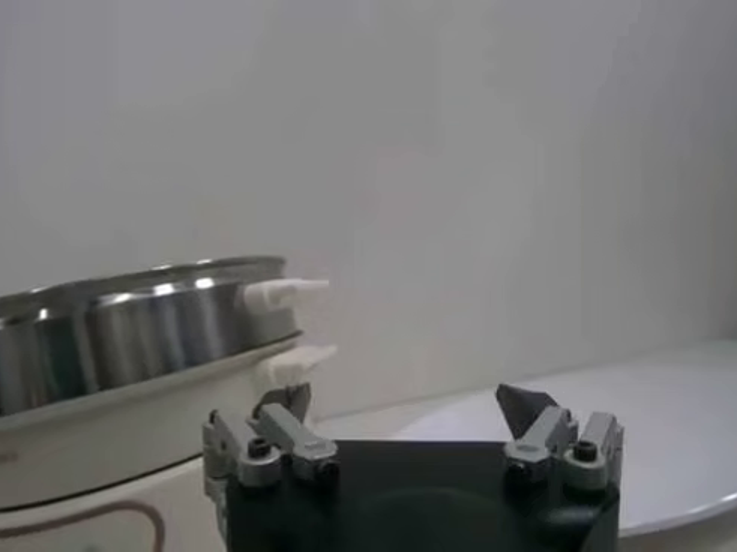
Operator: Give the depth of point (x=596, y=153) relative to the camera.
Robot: I'd estimate 67.2 centimeters.
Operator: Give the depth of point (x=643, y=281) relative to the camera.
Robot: I'd estimate 67.8 centimeters.
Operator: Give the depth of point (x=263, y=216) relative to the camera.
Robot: I'd estimate 71.2 centimeters.
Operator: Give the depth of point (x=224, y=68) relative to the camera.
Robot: I'd estimate 69.2 centimeters.
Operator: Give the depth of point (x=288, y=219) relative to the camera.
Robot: I'd estimate 71.2 centimeters.
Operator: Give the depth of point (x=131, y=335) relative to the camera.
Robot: I'd estimate 32.7 centimeters.
